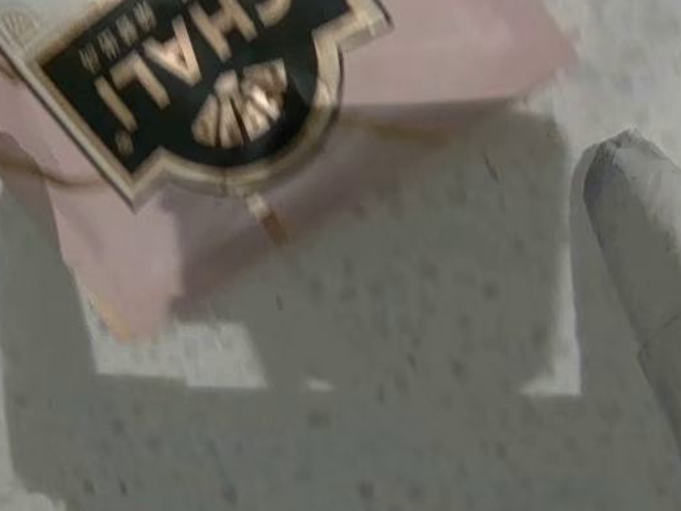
Between the spot at x=25, y=120 and the spot at x=389, y=503, how much farther out is the latter in meters? Reply in plain English.
Answer: Measured from the camera, the spot at x=389, y=503 sits behind the spot at x=25, y=120 by 0.024 m.
Compute the norm of the vector from the spot at x=357, y=149 to the spot at x=25, y=120. I need it in meters. Reply in plain English.
Answer: A string stretched from the spot at x=357, y=149 to the spot at x=25, y=120 would measure 0.057 m.
What's the z-distance of the spot at x=572, y=120 from the camera in meters? Reply in plain English.
Answer: The distance from the camera to the spot at x=572, y=120 is 0.136 m.
Let me check the distance from the spot at x=573, y=412 to the spot at x=572, y=120. I need it in meters. Reply in plain English.
Answer: As the crow flies, the spot at x=573, y=412 to the spot at x=572, y=120 is 0.051 m.
Find the real distance, not the image one, between the spot at x=626, y=385 and the spot at x=585, y=493. I need it in meters. Reply in plain English.
Answer: The distance of the spot at x=626, y=385 from the spot at x=585, y=493 is about 0.022 m.
Depth to the spot at x=585, y=493, please. I need it in meters. Reply in plain English.
Answer: From the lens, the spot at x=585, y=493 is about 0.157 m away.
What's the range from the camera to the spot at x=626, y=385 in meters? Reply in plain English.
Answer: The distance between the lens and the spot at x=626, y=385 is 0.150 m.
